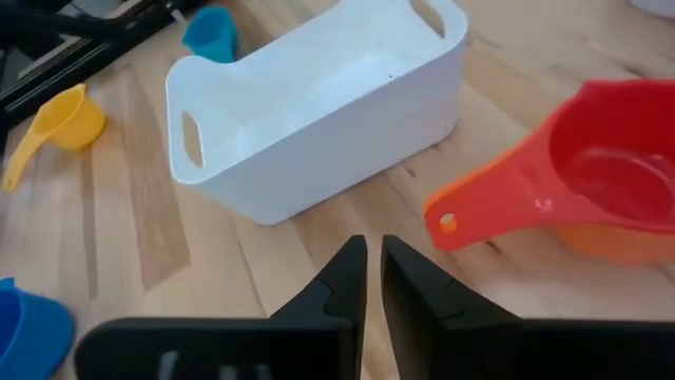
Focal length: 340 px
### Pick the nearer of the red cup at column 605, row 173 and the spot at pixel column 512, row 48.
the red cup at column 605, row 173

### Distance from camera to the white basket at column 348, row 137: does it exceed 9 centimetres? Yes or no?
yes

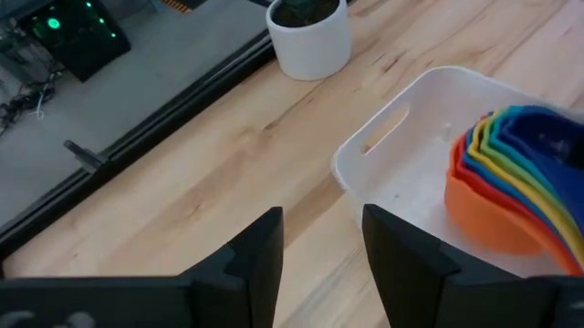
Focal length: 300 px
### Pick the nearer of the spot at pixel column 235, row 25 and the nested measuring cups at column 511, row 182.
the nested measuring cups at column 511, row 182

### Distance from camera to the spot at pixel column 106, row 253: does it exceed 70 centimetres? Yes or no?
no

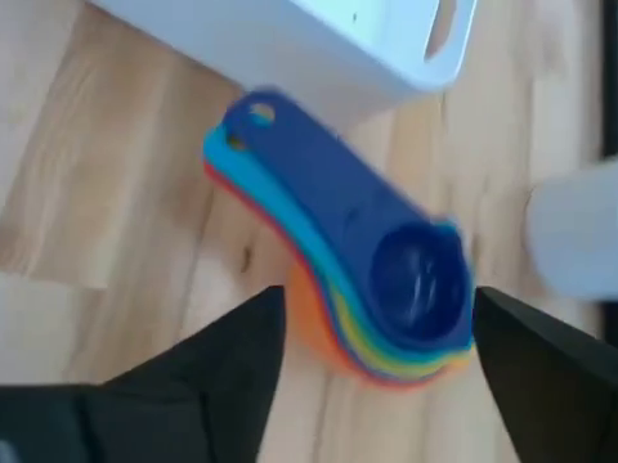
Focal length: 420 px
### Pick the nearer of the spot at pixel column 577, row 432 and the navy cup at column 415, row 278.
the spot at pixel column 577, row 432

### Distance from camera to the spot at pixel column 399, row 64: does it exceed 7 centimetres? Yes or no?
yes

